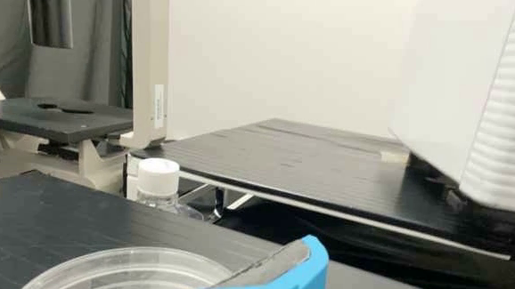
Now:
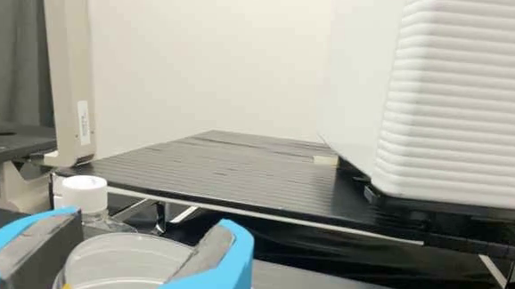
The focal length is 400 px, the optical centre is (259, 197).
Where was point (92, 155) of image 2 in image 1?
[163, 137]
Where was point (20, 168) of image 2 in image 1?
[96, 146]
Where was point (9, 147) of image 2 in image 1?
[89, 126]
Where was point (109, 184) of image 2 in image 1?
[180, 168]
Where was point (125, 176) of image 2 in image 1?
[194, 161]
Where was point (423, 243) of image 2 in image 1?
[509, 257]
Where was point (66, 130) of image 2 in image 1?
[142, 112]
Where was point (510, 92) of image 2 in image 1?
out of view
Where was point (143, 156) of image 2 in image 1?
[209, 141]
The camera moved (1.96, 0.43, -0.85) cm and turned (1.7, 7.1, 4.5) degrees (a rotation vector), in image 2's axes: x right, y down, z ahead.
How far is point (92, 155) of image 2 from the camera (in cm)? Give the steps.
In image 1: (163, 137)
Lens distortion: small
Without the rotation = (163, 137) rotated by (-1.7, -7.1, -4.5) degrees = (105, 157)
Disparity in x = 105 - 92 = 13 px
Pixels from centre = 105 - 259 = -154 px
Depth = (focal length * move right - pixels from centre * move ahead) / disparity = (400 * 1.96 - (-154) * (-0.85)) / 13 = (784 - 130.9) / 13 = 653.1 / 13 = 50.2 cm
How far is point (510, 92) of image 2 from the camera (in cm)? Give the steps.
In image 1: out of view, so can't triangulate
Estimated depth ~ 27.8 cm
